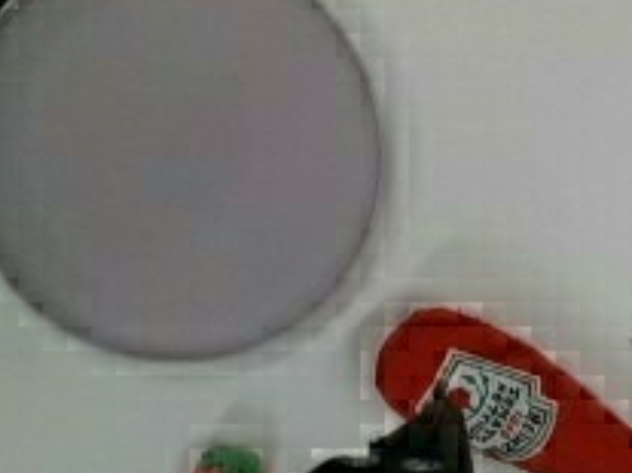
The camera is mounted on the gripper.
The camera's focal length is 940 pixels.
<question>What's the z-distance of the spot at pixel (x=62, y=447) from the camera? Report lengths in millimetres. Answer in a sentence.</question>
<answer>Along the camera's viewing axis, the spot at pixel (x=62, y=447) is 556 mm out.</answer>
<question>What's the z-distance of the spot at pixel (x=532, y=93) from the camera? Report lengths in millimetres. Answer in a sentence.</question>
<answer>Along the camera's viewing axis, the spot at pixel (x=532, y=93) is 544 mm out.</answer>
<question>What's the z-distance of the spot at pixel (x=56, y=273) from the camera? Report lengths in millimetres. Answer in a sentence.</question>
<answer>Along the camera's viewing axis, the spot at pixel (x=56, y=273) is 528 mm out.</answer>
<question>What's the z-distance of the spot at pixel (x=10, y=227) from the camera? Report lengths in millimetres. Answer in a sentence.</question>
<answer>Along the camera's viewing axis, the spot at pixel (x=10, y=227) is 528 mm out.</answer>
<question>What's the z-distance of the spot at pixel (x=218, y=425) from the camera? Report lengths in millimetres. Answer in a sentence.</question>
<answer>Along the camera's viewing axis, the spot at pixel (x=218, y=425) is 552 mm out.</answer>
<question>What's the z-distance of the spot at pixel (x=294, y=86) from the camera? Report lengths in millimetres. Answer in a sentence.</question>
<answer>Along the camera's viewing axis, the spot at pixel (x=294, y=86) is 528 mm out.</answer>
